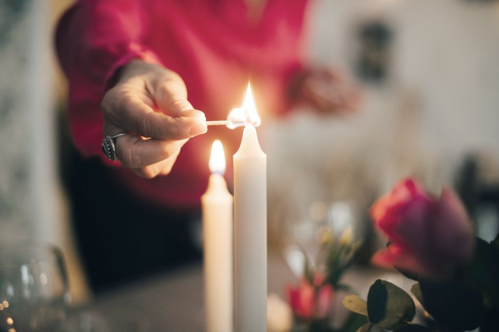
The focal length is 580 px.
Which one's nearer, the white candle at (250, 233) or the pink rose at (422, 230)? The pink rose is closer to the camera.
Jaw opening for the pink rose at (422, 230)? 63 millimetres or so.
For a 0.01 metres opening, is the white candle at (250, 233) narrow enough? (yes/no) No
